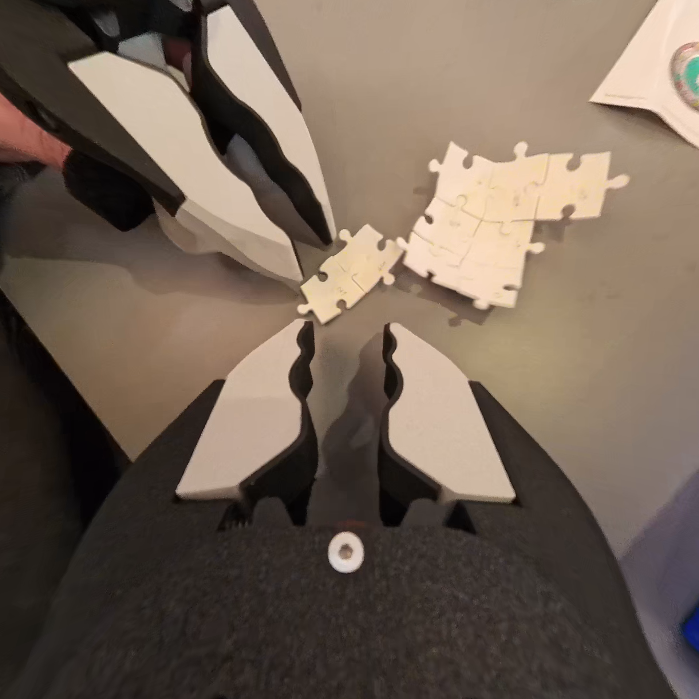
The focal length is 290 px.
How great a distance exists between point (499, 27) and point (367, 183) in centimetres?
12.8

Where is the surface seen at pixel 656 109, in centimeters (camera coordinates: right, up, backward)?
(15.9, 12.4, -15.2)

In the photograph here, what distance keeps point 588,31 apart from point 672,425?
0.222 meters

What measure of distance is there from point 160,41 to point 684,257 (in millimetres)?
248

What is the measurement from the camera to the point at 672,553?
0.122m

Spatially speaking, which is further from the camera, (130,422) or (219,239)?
(130,422)

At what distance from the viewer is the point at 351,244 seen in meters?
0.161

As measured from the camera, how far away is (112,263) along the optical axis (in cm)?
17.7

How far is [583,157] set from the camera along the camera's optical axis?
0.141 metres

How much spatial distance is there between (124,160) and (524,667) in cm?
14.5

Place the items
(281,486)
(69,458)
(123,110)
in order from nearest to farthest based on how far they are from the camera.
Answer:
1. (281,486)
2. (123,110)
3. (69,458)

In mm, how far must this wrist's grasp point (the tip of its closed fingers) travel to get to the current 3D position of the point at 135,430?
127

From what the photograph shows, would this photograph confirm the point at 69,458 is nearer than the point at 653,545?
No

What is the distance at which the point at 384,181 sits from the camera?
0.552 ft

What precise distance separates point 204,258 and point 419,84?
166 millimetres

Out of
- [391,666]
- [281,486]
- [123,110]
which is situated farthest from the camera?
[123,110]

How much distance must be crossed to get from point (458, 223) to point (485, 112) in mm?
77

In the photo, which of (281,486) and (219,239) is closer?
(281,486)

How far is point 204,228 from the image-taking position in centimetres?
11.2

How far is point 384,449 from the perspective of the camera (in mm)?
72

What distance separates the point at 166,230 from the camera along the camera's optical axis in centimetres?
14.3

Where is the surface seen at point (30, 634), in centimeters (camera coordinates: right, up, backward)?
(-12.2, -10.9, -11.2)

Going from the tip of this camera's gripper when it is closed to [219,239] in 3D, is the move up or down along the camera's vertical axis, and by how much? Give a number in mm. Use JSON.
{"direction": "up", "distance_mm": 33}

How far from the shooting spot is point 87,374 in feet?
0.546

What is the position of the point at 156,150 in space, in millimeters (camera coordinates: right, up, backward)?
(-63, 65, -95)

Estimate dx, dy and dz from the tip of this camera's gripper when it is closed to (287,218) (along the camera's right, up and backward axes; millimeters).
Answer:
(-36, 66, -28)

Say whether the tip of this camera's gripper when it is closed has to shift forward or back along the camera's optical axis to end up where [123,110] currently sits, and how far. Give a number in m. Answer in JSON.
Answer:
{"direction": "back", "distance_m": 0.053}
